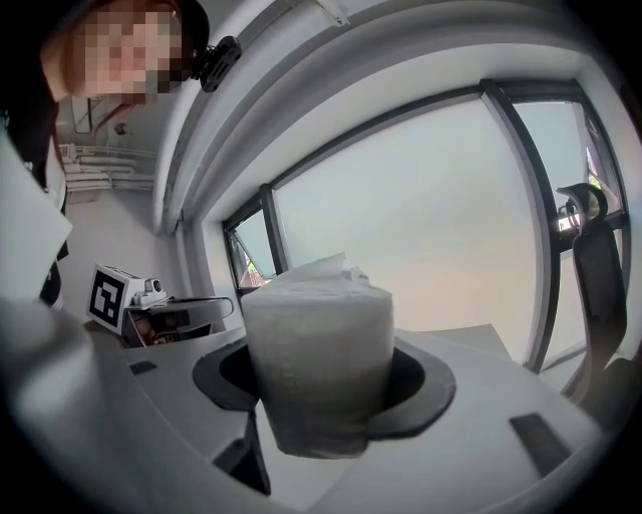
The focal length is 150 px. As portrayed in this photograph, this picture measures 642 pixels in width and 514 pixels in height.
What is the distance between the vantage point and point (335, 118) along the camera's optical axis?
596 millimetres

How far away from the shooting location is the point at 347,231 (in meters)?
0.895

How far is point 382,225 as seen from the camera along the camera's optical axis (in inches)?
30.60

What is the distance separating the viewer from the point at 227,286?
1.531 metres

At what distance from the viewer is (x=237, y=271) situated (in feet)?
5.339

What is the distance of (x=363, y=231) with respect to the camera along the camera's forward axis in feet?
2.758

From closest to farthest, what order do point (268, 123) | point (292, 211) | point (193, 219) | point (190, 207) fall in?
point (268, 123) → point (292, 211) → point (190, 207) → point (193, 219)

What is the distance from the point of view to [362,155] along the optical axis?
762 millimetres

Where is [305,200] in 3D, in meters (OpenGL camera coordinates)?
(-0.120, 0.372, -1.027)

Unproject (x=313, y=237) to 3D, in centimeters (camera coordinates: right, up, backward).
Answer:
(-6.2, 11.0, -104.0)

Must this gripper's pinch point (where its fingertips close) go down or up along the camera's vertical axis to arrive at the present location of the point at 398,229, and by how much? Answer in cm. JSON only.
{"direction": "up", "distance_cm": 17.7}

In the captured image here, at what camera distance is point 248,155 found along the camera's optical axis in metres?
0.782

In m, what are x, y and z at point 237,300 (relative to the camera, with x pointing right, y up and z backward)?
(-0.995, -0.554, -1.594)

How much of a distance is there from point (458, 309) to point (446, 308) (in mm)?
66

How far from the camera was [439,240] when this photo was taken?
630 mm

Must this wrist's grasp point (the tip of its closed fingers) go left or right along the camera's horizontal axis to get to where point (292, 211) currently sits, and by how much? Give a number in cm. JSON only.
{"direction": "left", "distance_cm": 22.0}

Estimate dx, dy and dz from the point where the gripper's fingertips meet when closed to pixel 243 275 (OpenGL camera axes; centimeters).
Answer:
(-93.4, -21.2, -156.6)

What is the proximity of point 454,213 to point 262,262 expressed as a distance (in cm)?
164.0

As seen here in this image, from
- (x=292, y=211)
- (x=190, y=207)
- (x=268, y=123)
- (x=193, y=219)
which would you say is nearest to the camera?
(x=268, y=123)

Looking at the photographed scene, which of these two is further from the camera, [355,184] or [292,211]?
[292,211]

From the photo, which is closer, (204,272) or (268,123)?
(268,123)

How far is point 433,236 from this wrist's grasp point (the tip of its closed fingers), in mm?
782

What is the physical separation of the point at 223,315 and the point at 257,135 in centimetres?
98.7

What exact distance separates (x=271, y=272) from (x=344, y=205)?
1.040 metres

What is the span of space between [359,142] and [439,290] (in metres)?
0.925

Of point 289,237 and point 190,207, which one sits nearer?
point 289,237

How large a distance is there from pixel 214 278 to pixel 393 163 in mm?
1876
